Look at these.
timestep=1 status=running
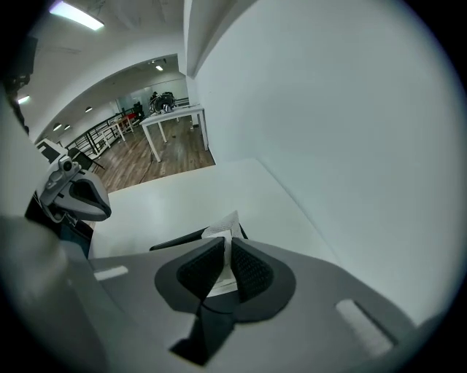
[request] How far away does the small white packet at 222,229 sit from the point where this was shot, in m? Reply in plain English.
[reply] Looking through the camera, the small white packet at 222,229 is about 0.122 meters away.
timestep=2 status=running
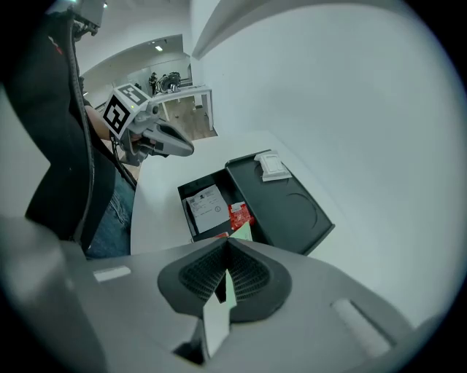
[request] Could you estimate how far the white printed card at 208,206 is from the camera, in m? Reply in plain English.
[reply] Along the camera's viewing axis, the white printed card at 208,206 is 0.255 meters out.
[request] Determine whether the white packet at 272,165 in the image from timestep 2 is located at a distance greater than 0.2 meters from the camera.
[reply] Yes.
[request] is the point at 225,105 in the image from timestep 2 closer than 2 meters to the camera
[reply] Yes.
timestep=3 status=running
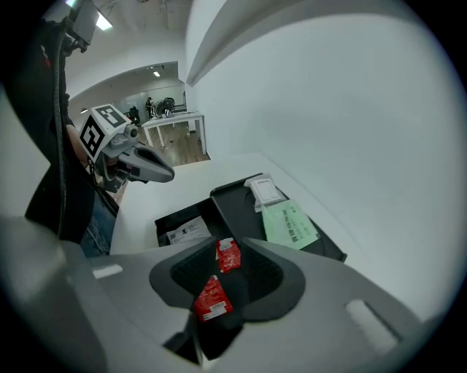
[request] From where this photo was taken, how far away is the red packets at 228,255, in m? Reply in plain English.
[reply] The camera's distance to the red packets at 228,255 comes out to 0.182 meters.
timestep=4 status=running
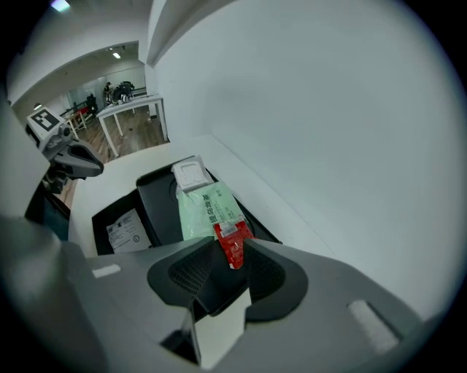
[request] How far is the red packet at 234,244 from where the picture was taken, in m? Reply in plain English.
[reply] Seen from the camera, the red packet at 234,244 lies at a depth of 0.140 meters.
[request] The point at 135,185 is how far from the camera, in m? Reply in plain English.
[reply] From the lens, the point at 135,185 is about 0.252 meters away.
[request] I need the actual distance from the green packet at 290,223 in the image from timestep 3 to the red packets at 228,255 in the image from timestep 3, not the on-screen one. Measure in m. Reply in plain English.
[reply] The distance from the green packet at 290,223 in the image from timestep 3 to the red packets at 228,255 in the image from timestep 3 is 0.125 meters.
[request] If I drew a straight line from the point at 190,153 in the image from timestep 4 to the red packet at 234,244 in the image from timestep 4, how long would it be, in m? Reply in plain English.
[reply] The straight-line distance between the point at 190,153 in the image from timestep 4 and the red packet at 234,244 in the image from timestep 4 is 0.340 meters.
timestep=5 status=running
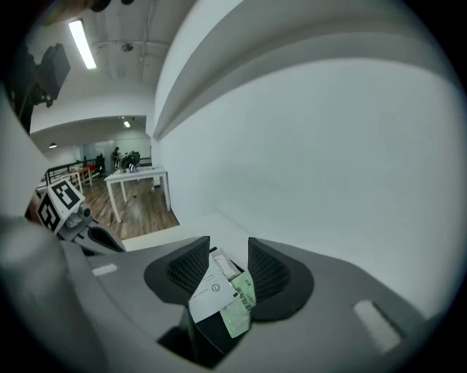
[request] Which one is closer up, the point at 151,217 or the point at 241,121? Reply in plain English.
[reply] In the comparison between the point at 151,217 and the point at 241,121, the closer to the camera is the point at 241,121.
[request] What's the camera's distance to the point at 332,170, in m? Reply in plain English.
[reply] Seen from the camera, the point at 332,170 lies at a depth of 0.200 meters.
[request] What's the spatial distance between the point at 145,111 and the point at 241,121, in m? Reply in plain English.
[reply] The segment joining the point at 145,111 and the point at 241,121 has a length of 3.809 meters.
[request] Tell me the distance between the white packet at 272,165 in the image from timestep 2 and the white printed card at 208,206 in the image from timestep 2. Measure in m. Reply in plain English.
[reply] In the real scene, the white packet at 272,165 in the image from timestep 2 and the white printed card at 208,206 in the image from timestep 2 are separated by 0.174 meters, point to point.
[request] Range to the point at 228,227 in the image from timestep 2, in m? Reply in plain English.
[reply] The distance from the camera to the point at 228,227 in the image from timestep 2 is 0.234 meters.
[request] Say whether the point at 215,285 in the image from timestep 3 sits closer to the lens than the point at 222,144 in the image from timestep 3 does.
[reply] Yes.
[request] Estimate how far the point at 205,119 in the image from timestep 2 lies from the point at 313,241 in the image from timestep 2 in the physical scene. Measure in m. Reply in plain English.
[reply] The straight-line distance between the point at 313,241 in the image from timestep 2 and the point at 205,119 in the image from timestep 2 is 2.798 meters.
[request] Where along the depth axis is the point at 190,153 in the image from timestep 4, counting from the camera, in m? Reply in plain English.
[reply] Looking through the camera, the point at 190,153 in the image from timestep 4 is about 0.376 meters away.
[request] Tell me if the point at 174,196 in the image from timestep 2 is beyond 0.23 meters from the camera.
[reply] Yes.
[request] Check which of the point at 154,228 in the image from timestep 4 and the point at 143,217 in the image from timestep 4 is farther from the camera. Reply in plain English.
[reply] Ranking the point at 154,228 in the image from timestep 4 and the point at 143,217 in the image from timestep 4 by depth, the farther comes out as the point at 143,217 in the image from timestep 4.
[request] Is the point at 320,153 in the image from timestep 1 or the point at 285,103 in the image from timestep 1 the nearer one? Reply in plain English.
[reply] Of the point at 320,153 in the image from timestep 1 and the point at 285,103 in the image from timestep 1, the camera is closer to the point at 320,153 in the image from timestep 1.
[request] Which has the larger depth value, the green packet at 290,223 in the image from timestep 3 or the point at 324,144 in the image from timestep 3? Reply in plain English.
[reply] Comparing the green packet at 290,223 in the image from timestep 3 with the point at 324,144 in the image from timestep 3, the object at greater depth is the point at 324,144 in the image from timestep 3.
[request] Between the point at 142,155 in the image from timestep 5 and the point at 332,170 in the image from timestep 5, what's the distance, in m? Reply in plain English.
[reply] distance from the point at 142,155 in the image from timestep 5 to the point at 332,170 in the image from timestep 5 is roughly 6.225 meters
